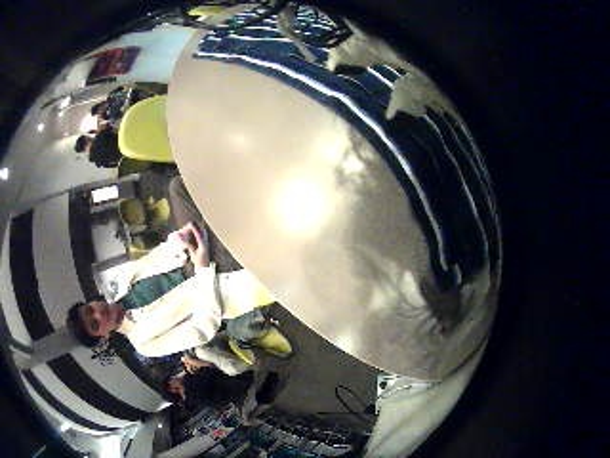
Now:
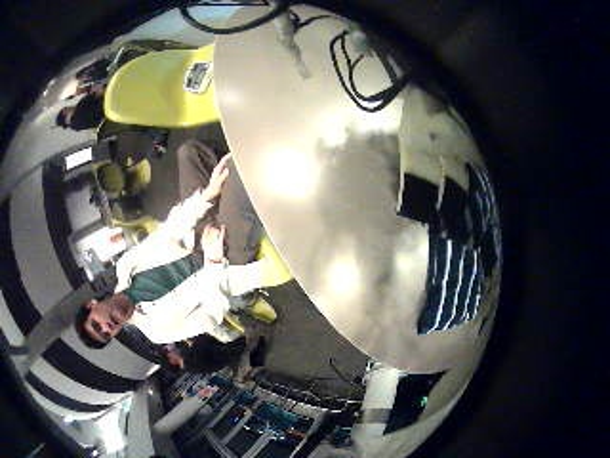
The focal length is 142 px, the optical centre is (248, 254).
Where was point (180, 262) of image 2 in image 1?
[173, 274]
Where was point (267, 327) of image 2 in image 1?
[280, 361]
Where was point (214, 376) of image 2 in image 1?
[229, 417]
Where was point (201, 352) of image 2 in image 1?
[205, 383]
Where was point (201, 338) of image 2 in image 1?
[206, 370]
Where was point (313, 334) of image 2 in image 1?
[333, 368]
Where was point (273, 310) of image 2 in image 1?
[288, 342]
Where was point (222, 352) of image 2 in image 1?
[226, 384]
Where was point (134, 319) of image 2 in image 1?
[125, 327]
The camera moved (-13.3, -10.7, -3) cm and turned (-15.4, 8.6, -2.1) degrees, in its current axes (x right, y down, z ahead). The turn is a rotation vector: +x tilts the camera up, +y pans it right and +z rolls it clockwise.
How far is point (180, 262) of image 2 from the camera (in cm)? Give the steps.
Same point in image 1: (173, 274)
Lens distortion: small
Corrected for the turn = (173, 274) rotated by (15.4, -8.6, 2.1) degrees = (143, 232)
Parallax in x = 143 - 180 = -37 px
Pixels from centre = 143 - 248 = -105 px
Depth = (focal length · move right - pixels from centre · move ahead) / parallax = (142 · (-13.3) - (-105) · (-3)) / (-37) = (-1888.6 - 315) / (-37) = -2203.6 / (-37) = 59.6 cm
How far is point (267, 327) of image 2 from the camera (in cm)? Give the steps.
Same point in image 1: (280, 361)
Lens distortion: too large to triangulate
Depth ≈ 174.8 cm
